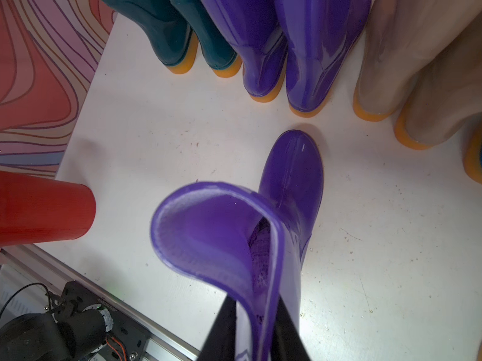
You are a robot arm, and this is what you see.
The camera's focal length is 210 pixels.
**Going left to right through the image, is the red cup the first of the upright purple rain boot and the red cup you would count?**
yes

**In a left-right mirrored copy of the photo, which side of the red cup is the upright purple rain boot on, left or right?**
left

